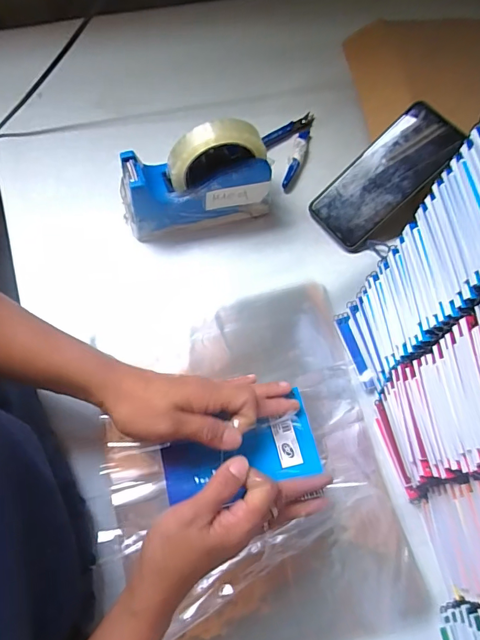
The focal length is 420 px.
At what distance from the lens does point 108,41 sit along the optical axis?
1.888ft

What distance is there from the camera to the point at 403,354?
0.37 metres

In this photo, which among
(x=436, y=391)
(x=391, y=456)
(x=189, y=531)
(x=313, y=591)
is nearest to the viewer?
(x=189, y=531)

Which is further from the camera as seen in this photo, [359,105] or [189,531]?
[359,105]

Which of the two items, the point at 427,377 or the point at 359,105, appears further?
the point at 359,105

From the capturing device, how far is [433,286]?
1.058ft

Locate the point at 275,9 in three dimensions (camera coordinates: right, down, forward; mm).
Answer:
(53, -457, 612)

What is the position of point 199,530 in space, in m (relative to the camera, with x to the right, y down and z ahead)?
(-0.028, 0.145, 0.286)

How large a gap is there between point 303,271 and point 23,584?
37.5 cm

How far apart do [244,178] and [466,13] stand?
42.9 centimetres

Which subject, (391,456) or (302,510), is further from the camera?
(391,456)

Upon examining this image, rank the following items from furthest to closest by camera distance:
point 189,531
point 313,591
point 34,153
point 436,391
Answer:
1. point 34,153
2. point 313,591
3. point 436,391
4. point 189,531

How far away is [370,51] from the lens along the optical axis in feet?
1.75

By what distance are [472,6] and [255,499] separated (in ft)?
2.32

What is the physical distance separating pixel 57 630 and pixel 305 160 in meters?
0.52

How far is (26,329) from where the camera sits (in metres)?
0.31

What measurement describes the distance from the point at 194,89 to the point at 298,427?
0.45 metres

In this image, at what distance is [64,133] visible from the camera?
521 mm

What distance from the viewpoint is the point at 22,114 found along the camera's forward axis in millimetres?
523

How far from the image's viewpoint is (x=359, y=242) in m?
0.48

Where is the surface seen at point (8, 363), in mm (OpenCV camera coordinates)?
(-170, 32, 305)

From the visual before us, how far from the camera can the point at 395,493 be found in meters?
0.41

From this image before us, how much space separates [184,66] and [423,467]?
1.840ft
